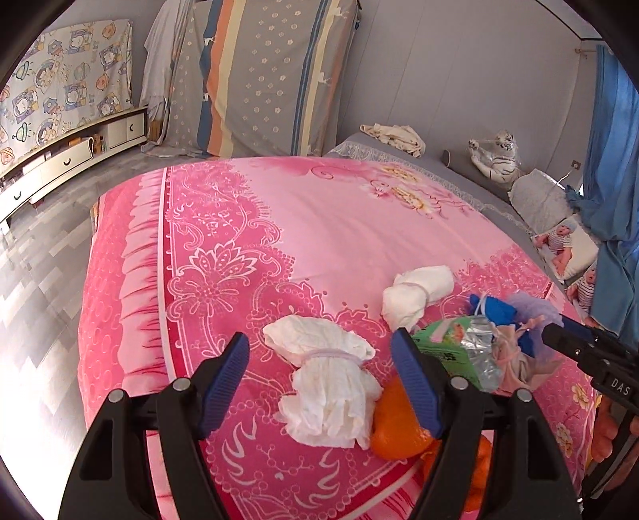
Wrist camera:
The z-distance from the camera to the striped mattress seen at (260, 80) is 1441mm.
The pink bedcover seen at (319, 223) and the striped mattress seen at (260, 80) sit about 1895mm from each other.
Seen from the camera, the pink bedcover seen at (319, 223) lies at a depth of 286mm.
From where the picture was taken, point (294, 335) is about 136mm away.
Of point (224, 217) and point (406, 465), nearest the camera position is point (406, 465).
